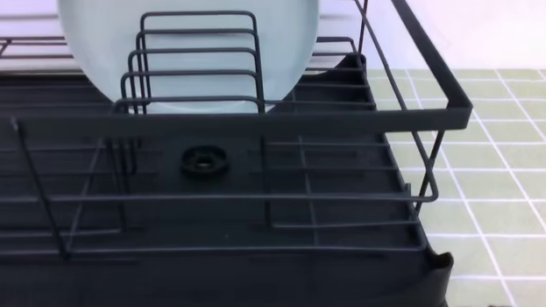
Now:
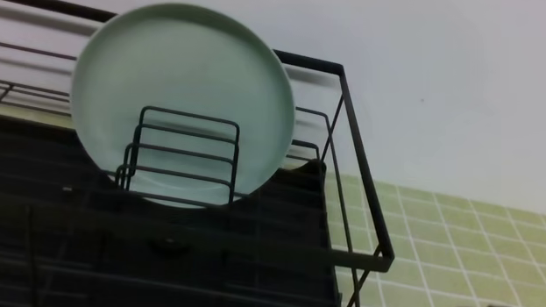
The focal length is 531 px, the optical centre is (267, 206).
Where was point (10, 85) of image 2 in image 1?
[8, 40]
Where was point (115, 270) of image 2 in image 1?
[146, 202]
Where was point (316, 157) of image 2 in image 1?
[352, 50]
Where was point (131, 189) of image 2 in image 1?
[150, 112]
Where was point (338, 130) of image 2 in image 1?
[373, 15]
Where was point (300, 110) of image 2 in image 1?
out of view
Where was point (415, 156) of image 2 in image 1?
[468, 28]
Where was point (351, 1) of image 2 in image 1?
out of view
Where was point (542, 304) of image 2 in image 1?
out of view
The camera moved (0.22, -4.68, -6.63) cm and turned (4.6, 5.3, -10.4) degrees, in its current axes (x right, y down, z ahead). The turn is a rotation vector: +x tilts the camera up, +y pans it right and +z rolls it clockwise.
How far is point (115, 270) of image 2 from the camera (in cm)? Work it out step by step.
Same point in image 1: (146, 202)
Lens distortion: small
With the camera's turn undone = (146, 202) rotated by (-4.6, -5.3, 10.4) degrees = (92, 218)
Disparity in y = 218 - 270 = -52 px
Pixels from centre = 218 - 206 = 12 px
Depth = (focal length * move down - pixels from centre * move ahead) / disparity = (531 * (-4.68) - 12 * (-6.63)) / (-52) = (-2485.08 - (-79.56)) / (-52) = -2405.52 / (-52) = 46.3 cm
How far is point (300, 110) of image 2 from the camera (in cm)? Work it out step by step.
Same point in image 1: out of view, so can't triangulate
Estimated depth ~ 66.7 cm
